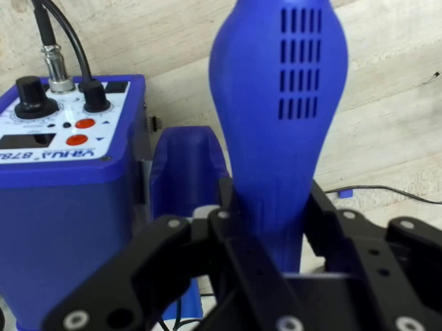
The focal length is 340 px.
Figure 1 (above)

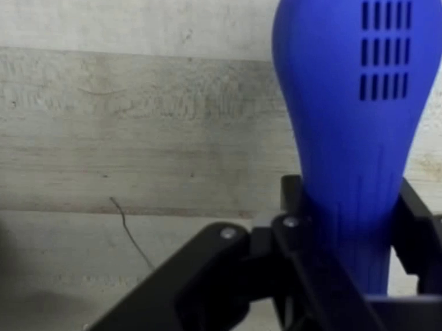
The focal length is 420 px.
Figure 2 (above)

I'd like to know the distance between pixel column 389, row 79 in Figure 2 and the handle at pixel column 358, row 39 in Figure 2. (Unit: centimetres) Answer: About 1.5 centimeters.
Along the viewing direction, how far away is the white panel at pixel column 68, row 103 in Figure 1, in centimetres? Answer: Estimated at 23.0 centimeters.
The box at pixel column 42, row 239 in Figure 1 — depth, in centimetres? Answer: 18.8 centimeters, roughly.
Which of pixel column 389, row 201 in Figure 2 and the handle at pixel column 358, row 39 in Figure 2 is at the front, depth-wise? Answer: The handle at pixel column 358, row 39 in Figure 2 sits closer.
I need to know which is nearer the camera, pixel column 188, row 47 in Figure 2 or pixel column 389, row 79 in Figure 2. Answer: Pixel column 389, row 79 in Figure 2 sits closer.
